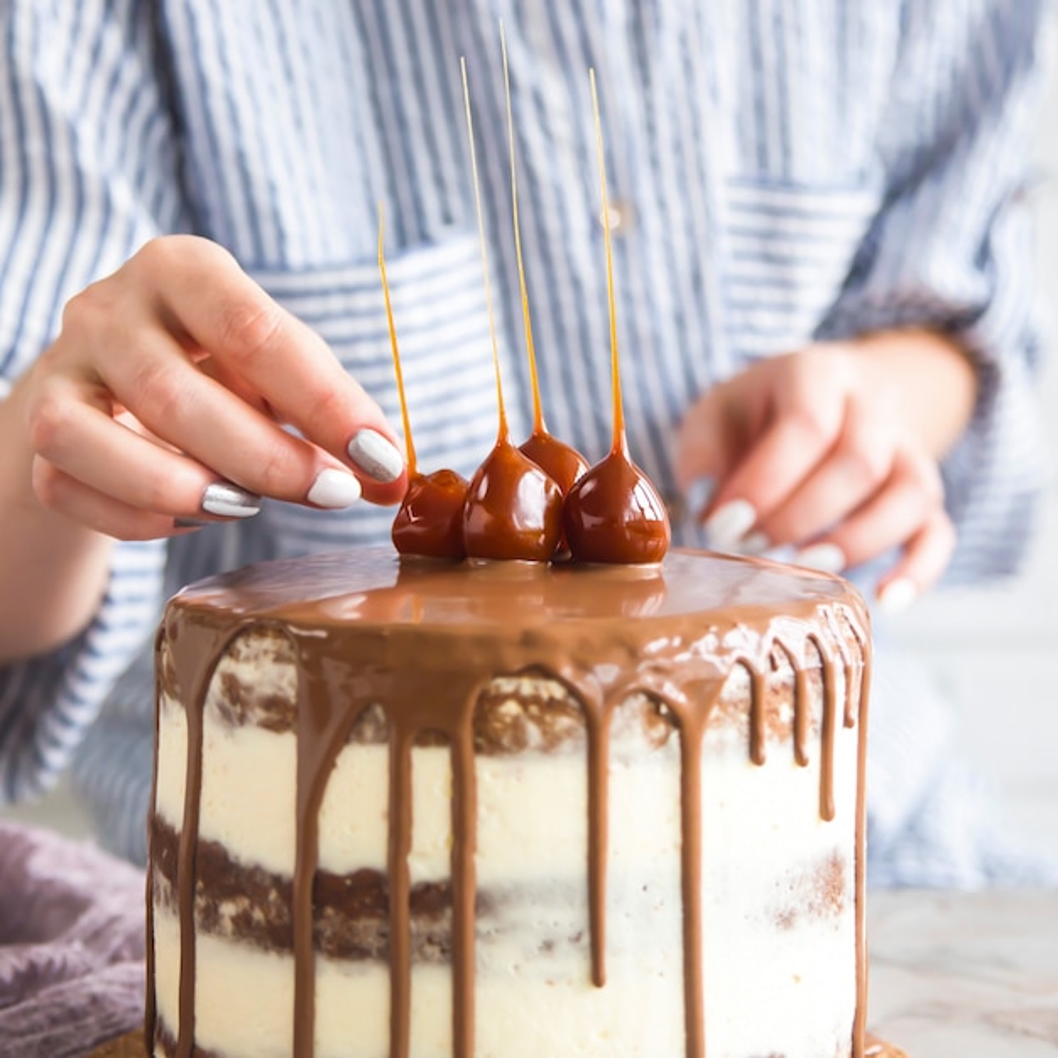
### What's the camera depth reading for the wooden cake board? Tell me briefly.
Estimated at 51.9 centimeters.

